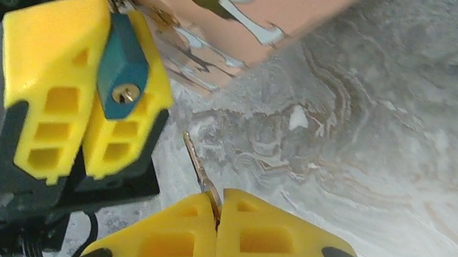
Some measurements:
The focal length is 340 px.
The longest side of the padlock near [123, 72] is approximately 29 mm.
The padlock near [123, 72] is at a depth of 95 mm.
